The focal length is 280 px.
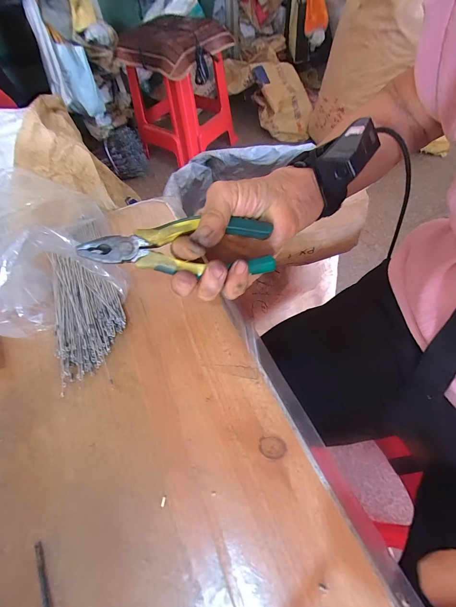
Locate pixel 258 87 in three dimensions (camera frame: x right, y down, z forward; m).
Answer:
(0.183, -1.314, 1.706)

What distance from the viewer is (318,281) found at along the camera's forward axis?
0.69 metres

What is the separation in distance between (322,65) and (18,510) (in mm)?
2724

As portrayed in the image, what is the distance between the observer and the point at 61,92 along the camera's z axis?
140.3 cm

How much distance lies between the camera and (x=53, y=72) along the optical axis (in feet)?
4.31

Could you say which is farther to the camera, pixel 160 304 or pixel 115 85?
pixel 115 85

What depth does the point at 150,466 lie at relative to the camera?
0.717 feet

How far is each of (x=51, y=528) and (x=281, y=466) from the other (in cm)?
17.2

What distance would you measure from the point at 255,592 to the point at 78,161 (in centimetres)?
45.6

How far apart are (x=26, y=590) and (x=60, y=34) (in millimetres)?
1839

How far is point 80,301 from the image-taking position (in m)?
0.29

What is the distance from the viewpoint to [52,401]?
0.25 m

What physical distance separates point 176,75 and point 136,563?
4.941 ft

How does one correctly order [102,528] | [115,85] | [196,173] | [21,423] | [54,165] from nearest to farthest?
[102,528] < [21,423] < [54,165] < [196,173] < [115,85]

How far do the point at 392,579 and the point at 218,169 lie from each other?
2.278 ft

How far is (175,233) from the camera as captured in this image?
0.23 m

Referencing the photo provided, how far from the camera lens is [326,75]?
1231 mm

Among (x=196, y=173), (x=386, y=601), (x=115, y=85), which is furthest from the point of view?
(x=115, y=85)

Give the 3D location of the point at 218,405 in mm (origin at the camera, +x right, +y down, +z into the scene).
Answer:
(-8, 88, 240)

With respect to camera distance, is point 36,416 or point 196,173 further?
point 196,173

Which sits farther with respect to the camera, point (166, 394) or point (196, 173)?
point (196, 173)

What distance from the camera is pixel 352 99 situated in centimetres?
118.1

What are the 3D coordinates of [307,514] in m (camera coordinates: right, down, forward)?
(0.056, 0.149, 0.198)
